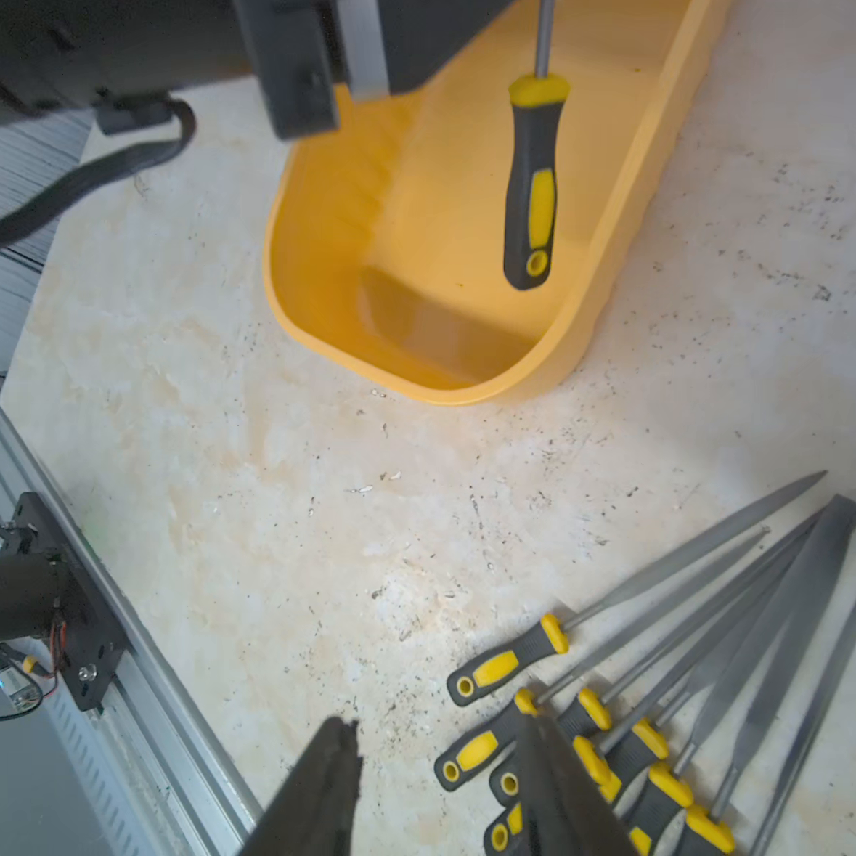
forward reach from the gripper tips to the handle at (490, 669): 9.6 centimetres
